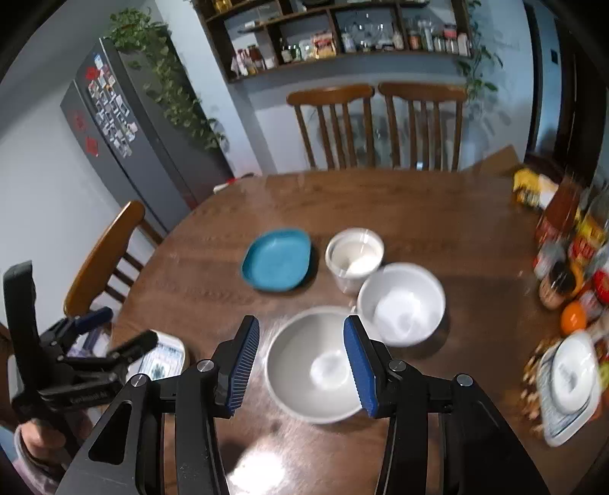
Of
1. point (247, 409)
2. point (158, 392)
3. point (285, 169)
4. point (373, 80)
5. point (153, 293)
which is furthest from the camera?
point (285, 169)

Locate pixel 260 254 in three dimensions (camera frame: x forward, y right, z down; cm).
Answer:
(43.4, -7.6, -1.1)

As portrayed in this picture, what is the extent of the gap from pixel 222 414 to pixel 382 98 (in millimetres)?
1222

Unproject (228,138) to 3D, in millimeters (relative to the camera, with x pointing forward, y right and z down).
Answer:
(1196, -426, -718)

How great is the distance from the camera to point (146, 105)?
2.484ft

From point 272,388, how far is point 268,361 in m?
0.038

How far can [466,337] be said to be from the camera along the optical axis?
0.245m

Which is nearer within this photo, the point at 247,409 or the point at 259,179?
the point at 247,409

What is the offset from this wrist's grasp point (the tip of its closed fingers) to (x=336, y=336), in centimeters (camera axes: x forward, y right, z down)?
(14.3, 4.2, 5.4)

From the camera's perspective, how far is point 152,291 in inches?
18.42

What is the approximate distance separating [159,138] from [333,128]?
33.52 inches

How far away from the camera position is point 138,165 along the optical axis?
979mm

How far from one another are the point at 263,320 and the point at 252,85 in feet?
4.212

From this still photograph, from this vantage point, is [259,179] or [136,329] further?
[259,179]

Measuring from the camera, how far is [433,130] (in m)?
0.853

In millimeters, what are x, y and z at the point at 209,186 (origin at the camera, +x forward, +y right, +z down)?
(1287, -551, -446)

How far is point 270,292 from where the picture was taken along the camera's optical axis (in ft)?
1.251

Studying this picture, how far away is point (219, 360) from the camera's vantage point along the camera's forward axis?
0.273 ft

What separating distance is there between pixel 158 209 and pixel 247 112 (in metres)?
0.801

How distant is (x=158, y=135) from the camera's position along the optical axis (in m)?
0.878

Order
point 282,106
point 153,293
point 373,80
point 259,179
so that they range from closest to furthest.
point 153,293 < point 259,179 < point 373,80 < point 282,106

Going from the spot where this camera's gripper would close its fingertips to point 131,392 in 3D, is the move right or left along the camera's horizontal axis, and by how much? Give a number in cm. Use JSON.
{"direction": "left", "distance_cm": 6.1}

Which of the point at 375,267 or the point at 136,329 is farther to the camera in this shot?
the point at 136,329

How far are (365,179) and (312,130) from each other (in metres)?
0.774

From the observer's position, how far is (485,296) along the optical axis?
10.50 inches

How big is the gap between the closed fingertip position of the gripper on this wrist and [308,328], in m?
0.155

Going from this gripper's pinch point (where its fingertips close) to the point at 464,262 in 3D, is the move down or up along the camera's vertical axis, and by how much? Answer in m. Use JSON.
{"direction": "up", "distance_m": 0.034}
